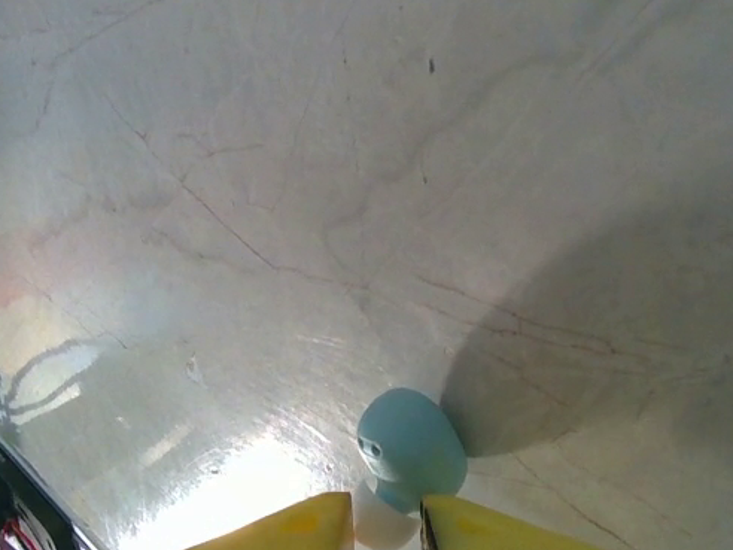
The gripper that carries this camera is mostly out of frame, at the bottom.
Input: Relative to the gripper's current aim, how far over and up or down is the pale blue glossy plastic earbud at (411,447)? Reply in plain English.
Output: Move 0.004m right and 0.009m up to align with the pale blue glossy plastic earbud at (411,447).
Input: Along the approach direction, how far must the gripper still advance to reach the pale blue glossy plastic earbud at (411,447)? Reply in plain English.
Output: Around 0.008m to go.
